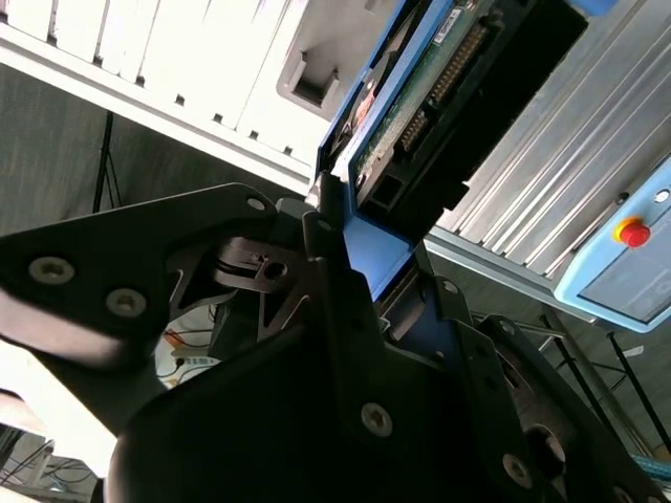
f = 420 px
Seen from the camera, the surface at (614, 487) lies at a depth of 82 millimeters.
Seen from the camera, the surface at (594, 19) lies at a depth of 400 millimeters.
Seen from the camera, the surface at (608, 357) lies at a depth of 1961 millimeters.
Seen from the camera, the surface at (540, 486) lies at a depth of 70 millimeters.
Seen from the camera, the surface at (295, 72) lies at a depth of 375 millimeters.
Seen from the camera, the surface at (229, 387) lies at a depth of 66 millimeters.
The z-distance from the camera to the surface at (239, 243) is 102 millimeters.
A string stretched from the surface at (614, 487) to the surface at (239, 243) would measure 96 millimeters.
